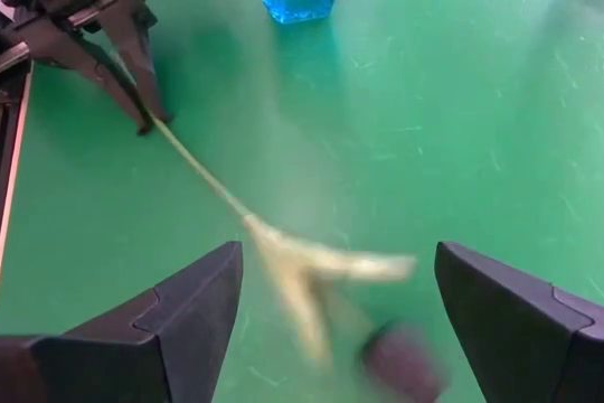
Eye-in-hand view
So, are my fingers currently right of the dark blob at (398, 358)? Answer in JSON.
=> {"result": false}
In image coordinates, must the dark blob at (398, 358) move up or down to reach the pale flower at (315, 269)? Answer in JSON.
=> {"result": "up"}
